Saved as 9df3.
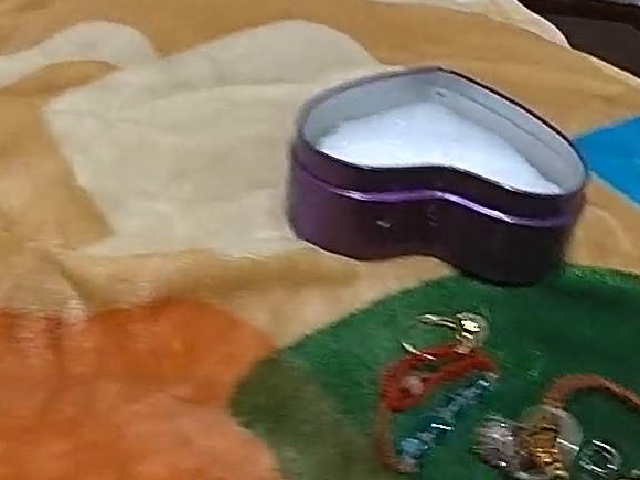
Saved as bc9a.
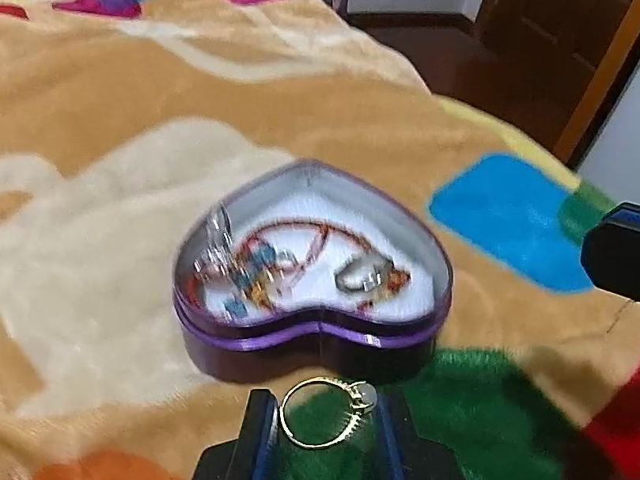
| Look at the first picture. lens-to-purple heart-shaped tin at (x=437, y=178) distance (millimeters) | 206 |
